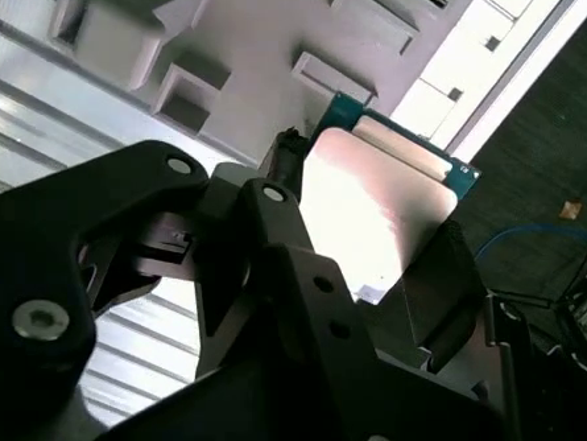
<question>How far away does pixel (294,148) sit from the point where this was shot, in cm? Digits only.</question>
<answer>14.5</answer>
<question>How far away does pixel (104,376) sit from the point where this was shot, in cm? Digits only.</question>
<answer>51.6</answer>
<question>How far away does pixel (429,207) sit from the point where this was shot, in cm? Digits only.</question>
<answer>14.9</answer>
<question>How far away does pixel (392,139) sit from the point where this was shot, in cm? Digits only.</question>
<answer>15.1</answer>
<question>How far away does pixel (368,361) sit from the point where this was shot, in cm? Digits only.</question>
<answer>7.6</answer>
